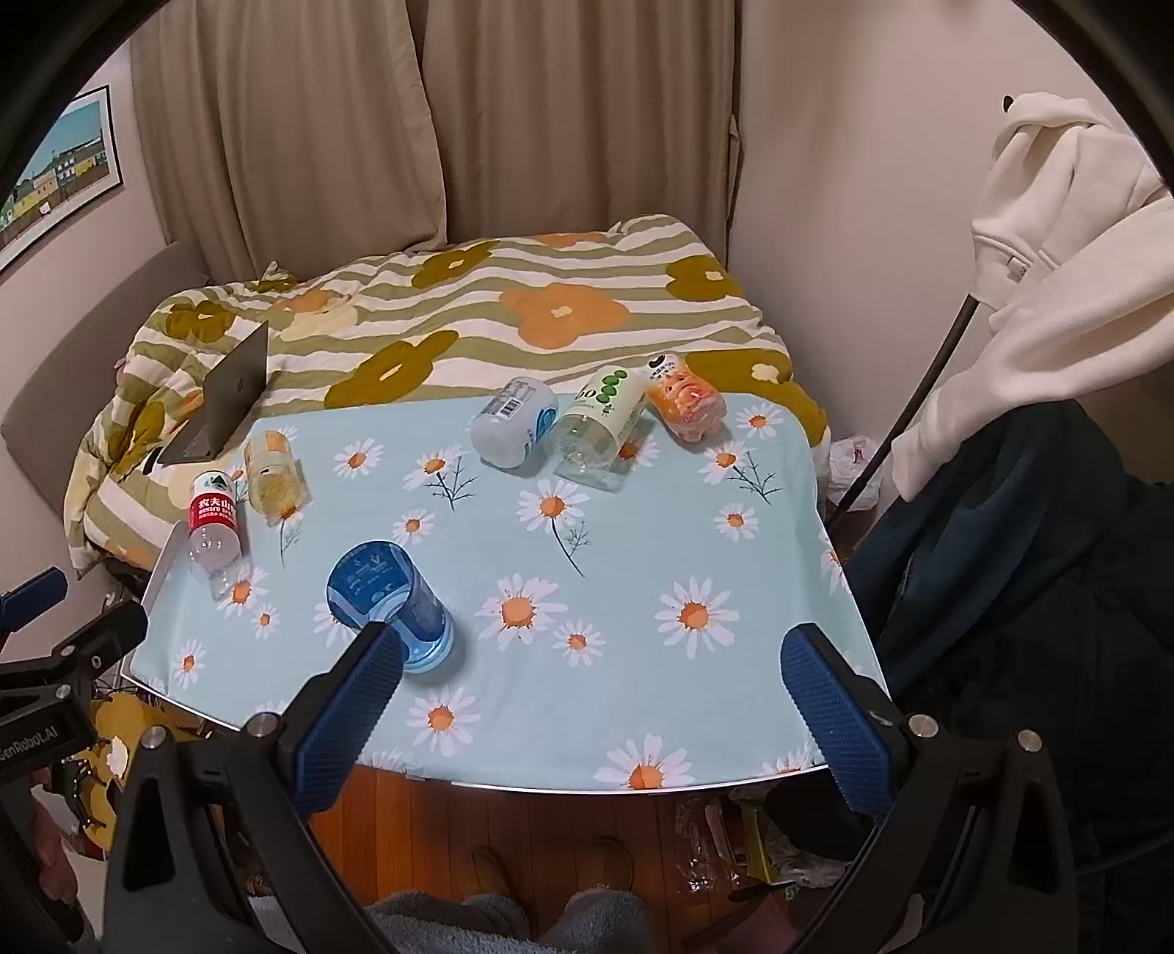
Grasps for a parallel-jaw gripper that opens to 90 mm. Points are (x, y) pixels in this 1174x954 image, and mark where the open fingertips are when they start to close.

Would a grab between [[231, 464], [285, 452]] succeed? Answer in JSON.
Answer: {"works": false, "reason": "finger_hits_object"}

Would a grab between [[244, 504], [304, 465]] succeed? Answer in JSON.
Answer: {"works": true}

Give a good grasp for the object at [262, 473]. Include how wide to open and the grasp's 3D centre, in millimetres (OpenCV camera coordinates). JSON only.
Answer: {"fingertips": [[245, 481], [305, 470]], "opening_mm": 90, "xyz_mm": [-338, -25, 400]}

